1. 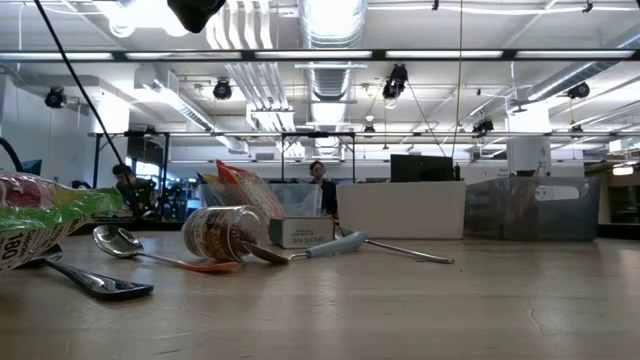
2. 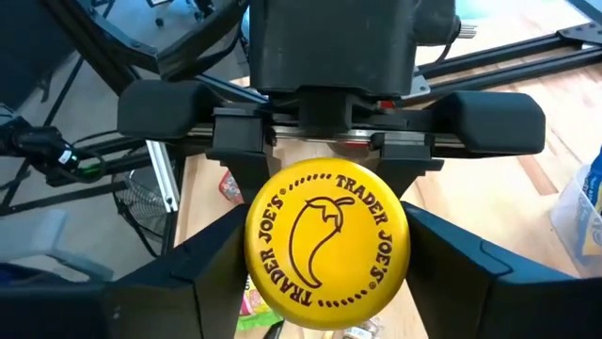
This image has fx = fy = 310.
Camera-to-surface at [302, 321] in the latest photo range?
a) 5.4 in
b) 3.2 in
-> b
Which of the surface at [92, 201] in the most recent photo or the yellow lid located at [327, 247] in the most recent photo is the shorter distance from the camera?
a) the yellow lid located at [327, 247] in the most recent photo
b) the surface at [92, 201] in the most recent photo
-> a
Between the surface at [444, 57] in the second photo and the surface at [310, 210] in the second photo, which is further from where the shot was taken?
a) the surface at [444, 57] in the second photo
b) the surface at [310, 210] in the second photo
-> a
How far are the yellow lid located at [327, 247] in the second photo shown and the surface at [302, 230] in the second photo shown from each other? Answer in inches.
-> 0.3 in
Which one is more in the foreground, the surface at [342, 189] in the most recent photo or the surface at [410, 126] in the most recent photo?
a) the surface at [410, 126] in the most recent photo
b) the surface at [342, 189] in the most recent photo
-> b
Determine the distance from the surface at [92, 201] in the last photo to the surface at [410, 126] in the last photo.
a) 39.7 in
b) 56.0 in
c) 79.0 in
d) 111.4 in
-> c
